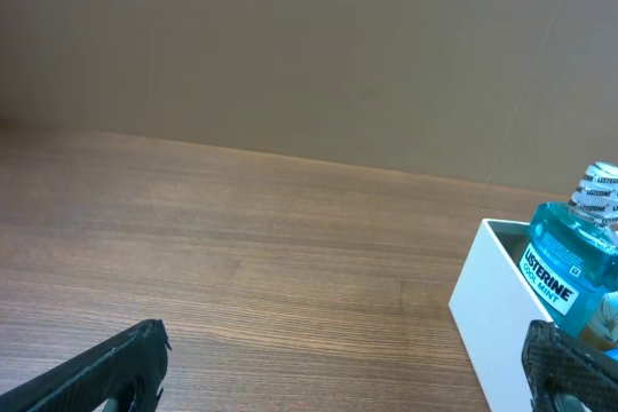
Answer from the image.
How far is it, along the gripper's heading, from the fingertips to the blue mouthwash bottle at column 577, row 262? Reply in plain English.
Measured along the approach axis, the fingertips are short of the blue mouthwash bottle at column 577, row 262 by 138 mm.
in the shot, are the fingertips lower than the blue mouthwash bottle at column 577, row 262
Yes.
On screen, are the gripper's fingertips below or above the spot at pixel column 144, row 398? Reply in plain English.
In the photo, the gripper's fingertips are above the spot at pixel column 144, row 398.
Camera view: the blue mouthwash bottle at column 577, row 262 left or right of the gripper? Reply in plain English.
To grasp the blue mouthwash bottle at column 577, row 262, the jaws have to slide right.
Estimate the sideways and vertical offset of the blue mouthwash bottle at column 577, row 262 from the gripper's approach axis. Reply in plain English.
The in-plane displacement from the gripper axis to the blue mouthwash bottle at column 577, row 262 amounts to 157 mm right and 72 mm down.
